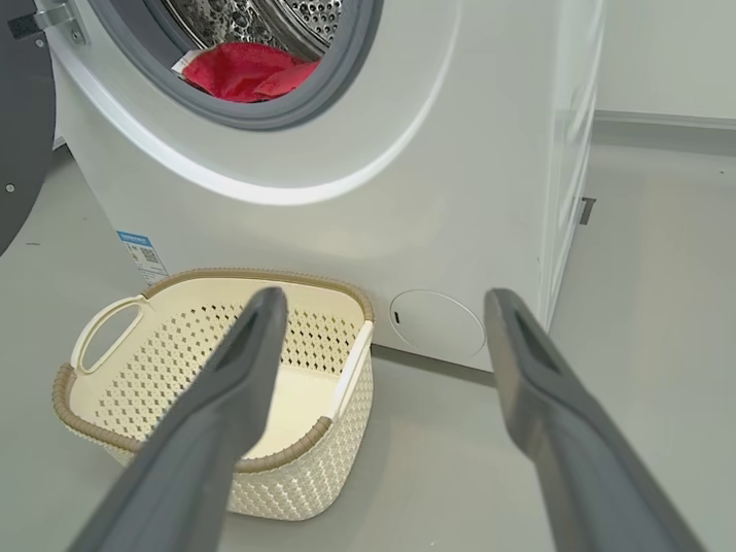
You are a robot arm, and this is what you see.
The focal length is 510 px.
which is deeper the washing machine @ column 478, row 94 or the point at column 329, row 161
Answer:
the point at column 329, row 161
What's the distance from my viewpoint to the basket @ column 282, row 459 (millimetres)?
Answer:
about 411 mm
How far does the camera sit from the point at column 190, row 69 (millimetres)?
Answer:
about 531 mm
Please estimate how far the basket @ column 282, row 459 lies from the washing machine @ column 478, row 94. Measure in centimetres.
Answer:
about 32.6 cm
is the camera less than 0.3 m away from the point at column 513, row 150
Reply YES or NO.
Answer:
NO
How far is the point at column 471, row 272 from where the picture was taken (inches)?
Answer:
about 19.7 in
